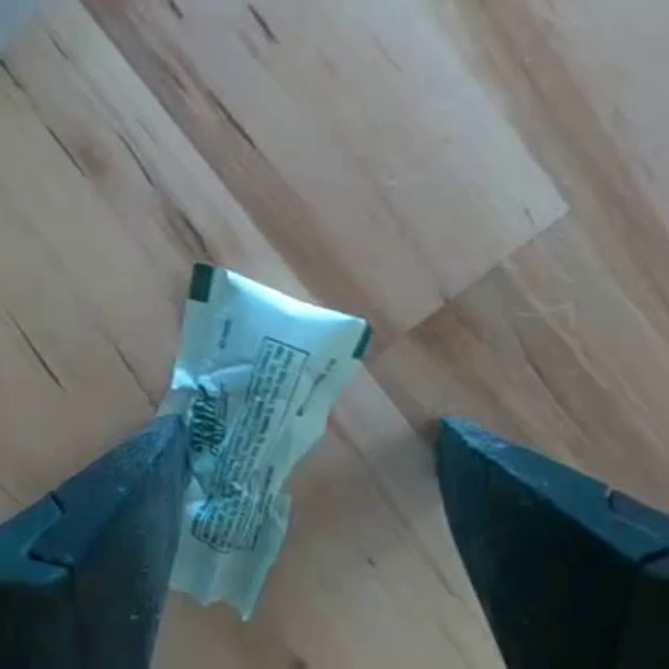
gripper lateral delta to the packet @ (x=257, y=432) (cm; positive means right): -1
